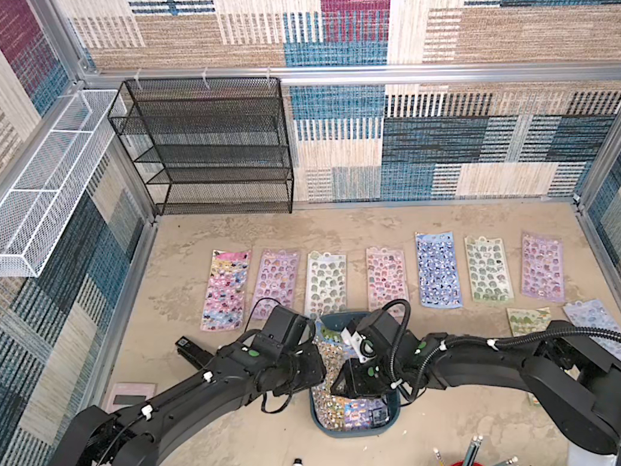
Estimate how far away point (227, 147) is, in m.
1.120
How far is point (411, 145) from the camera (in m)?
1.138
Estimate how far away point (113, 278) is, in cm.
109.6
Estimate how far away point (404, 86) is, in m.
1.014
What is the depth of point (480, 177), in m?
1.223
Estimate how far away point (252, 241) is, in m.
1.158
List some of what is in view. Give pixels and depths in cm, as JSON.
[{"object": "black wire shelf rack", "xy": [194, 145], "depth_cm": 112.1}, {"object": "white wire mesh basket", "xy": [25, 228], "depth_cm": 72.8}]
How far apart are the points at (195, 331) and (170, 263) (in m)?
0.215
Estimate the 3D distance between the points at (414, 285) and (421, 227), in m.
0.195
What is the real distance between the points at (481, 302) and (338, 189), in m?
0.481
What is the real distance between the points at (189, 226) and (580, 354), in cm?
98.2
